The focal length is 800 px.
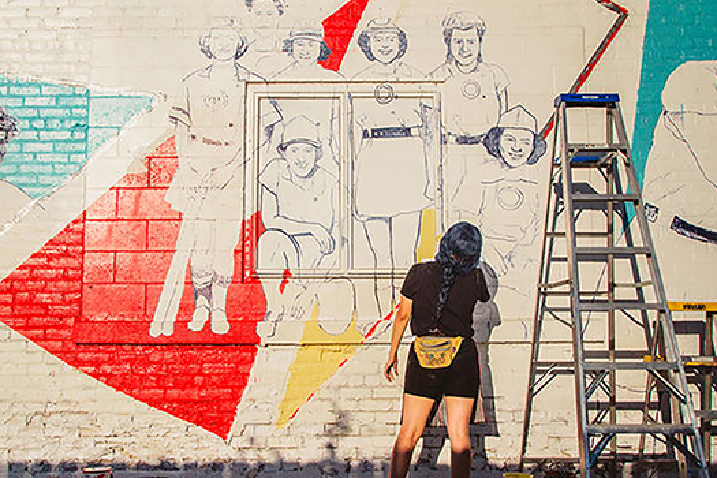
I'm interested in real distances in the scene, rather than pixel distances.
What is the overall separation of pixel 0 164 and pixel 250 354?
241 centimetres

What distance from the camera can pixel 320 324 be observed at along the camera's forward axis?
19.5 feet

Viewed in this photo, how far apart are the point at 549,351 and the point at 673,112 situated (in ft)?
6.77

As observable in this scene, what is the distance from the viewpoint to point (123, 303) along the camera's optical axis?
5.95 m

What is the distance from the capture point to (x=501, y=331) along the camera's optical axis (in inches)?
236

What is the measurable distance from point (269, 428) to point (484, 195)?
7.71ft

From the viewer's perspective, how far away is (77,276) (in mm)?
5971

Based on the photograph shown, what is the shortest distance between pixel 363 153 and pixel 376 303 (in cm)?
115

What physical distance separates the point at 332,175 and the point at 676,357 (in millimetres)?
2734

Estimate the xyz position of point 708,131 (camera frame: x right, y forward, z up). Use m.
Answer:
(2.66, 6.19, 0.82)

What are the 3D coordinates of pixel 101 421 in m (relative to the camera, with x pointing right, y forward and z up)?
(-1.89, 5.84, -1.34)

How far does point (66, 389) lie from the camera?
5.85 metres

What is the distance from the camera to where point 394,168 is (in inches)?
241

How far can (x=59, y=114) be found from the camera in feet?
19.9

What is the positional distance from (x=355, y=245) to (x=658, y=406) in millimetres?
2447

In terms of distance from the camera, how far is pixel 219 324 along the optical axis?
19.5 feet

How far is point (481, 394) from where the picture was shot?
593cm

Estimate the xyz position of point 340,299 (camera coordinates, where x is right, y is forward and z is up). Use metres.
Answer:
(-0.14, 5.97, -0.45)
